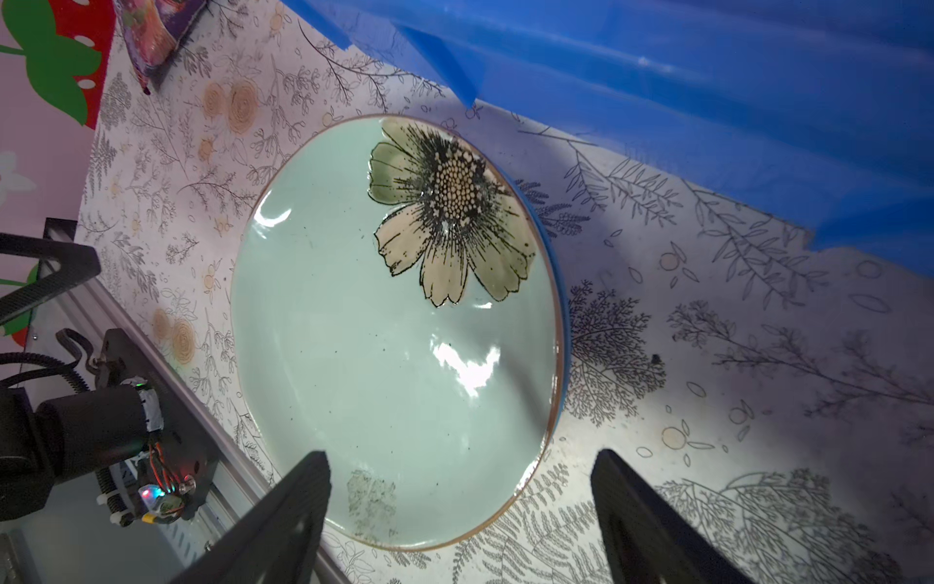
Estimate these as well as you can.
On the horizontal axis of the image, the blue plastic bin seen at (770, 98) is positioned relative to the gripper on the right.
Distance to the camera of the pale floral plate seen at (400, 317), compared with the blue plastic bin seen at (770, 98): farther.
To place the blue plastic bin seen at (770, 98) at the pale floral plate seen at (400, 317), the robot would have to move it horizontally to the left in the image.
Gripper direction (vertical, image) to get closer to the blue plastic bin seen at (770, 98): up.
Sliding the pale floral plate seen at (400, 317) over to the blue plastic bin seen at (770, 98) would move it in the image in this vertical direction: up.
